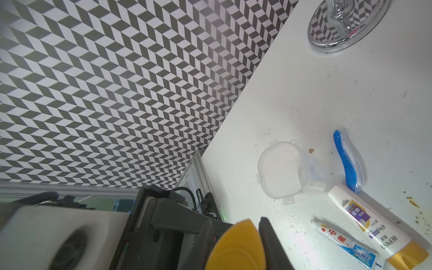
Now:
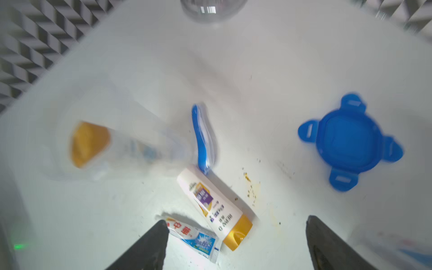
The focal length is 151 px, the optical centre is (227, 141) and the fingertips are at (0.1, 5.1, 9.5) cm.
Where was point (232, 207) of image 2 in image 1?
[396, 230]
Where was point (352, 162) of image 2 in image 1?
out of view
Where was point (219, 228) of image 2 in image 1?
[381, 246]
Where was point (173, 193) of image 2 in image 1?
[323, 205]
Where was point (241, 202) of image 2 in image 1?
[407, 227]
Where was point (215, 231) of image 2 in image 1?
[376, 247]
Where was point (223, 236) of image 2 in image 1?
[386, 255]
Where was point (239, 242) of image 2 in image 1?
[411, 267]
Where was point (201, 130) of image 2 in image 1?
[347, 153]
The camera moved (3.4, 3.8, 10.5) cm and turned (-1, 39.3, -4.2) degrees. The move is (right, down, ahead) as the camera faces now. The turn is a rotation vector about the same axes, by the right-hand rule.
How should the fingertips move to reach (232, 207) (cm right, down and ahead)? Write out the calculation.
Match in image 1: (396, 230)
Lens distortion: small, but non-square pixels can throw off triangulation
Depth by eye: about 20.5 cm
Right of the camera: about 0.6 cm
Down from the camera: about 8.4 cm
Offset = (right, down, depth) - fingertips = (0.6, 8.4, 20.5) - (0.1, 5.1, 9.5) = (0.5, 3.3, 11.0) cm
Between the fingers? no
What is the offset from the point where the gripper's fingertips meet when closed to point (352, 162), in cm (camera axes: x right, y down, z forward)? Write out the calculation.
Match in image 1: out of view, so can't triangulate
Depth by eye: about 20.6 cm
Right of the camera: about 17.0 cm
Down from the camera: about 2.6 cm
Offset = (right, down, depth) - fingertips = (17.0, 2.6, 20.6) - (0.1, 5.1, 9.5) = (16.9, -2.5, 11.1) cm
Between the fingers? no
